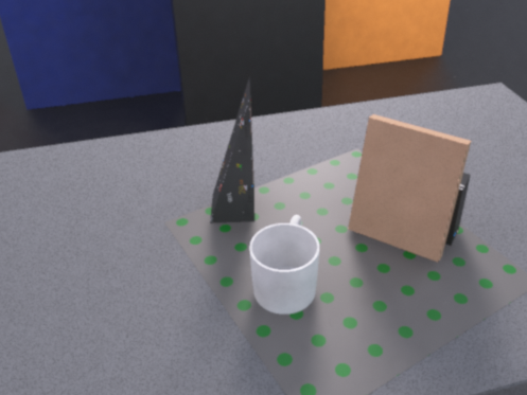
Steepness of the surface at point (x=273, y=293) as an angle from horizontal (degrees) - 88 degrees
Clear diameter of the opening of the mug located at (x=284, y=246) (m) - 0.072 meters
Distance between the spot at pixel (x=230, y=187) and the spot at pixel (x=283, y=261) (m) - 0.118 meters
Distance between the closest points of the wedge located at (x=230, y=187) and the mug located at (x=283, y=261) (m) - 0.070 meters
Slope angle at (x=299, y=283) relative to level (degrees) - 88 degrees
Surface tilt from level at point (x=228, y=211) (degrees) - 90 degrees
